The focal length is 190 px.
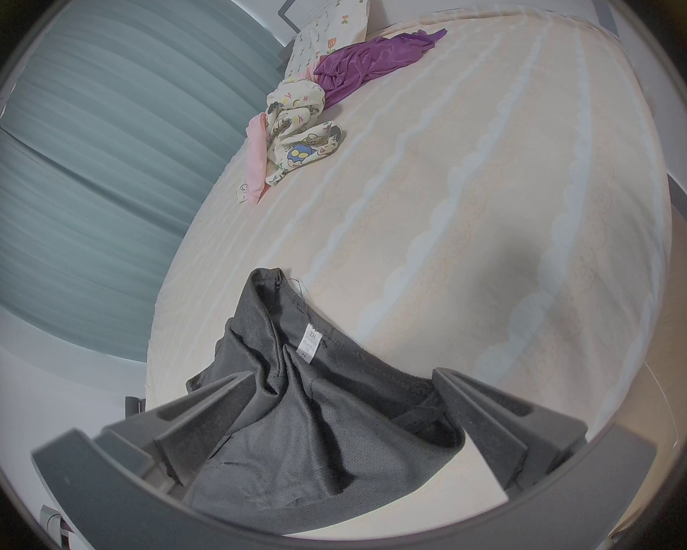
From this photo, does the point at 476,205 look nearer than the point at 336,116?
Yes

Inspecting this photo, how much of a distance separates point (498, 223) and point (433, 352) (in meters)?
0.087

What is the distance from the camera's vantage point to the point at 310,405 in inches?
4.71

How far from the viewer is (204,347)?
0.895ft

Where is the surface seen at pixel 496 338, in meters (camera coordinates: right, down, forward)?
(0.079, 0.032, 0.082)

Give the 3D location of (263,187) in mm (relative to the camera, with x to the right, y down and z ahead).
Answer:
(-143, -158, 315)

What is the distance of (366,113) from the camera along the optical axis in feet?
0.775

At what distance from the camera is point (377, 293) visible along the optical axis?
13.4 centimetres

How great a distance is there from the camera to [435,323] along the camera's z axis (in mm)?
104

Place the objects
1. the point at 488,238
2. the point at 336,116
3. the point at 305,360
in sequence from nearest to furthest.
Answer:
the point at 488,238 → the point at 305,360 → the point at 336,116

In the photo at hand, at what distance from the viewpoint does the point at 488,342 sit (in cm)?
8.4

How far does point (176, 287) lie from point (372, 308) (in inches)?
31.99

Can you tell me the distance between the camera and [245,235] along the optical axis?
0.310 meters

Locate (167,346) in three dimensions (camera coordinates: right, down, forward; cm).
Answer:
(-56.4, 22.8, 46.1)

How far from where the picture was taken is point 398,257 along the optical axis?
13.3 cm

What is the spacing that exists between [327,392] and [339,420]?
0.069 ft

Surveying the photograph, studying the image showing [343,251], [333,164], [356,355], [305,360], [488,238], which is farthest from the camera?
[333,164]

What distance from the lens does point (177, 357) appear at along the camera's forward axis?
36.4cm

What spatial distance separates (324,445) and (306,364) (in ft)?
0.197

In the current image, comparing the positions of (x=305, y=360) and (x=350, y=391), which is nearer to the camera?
(x=350, y=391)

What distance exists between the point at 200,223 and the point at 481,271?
3.170ft

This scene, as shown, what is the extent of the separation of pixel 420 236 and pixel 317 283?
9.4cm
